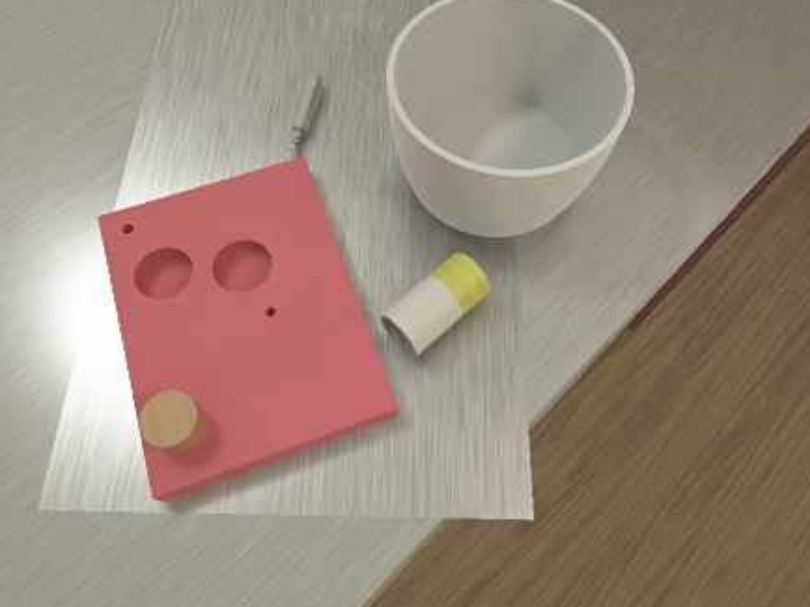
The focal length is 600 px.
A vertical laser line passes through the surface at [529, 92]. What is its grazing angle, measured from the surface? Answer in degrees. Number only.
16
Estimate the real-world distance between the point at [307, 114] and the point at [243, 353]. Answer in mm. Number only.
149
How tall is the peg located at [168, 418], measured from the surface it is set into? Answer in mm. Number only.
14
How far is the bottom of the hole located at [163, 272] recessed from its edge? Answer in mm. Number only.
11
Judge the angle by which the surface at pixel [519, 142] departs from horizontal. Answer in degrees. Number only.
0
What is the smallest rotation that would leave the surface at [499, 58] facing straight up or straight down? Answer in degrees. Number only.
81
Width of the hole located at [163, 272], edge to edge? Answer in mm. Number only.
29
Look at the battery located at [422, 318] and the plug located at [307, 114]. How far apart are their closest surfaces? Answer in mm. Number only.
113
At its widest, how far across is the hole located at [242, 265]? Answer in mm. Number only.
30
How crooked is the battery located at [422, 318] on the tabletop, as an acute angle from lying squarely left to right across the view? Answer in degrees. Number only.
43
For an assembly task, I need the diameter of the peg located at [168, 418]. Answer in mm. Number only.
24
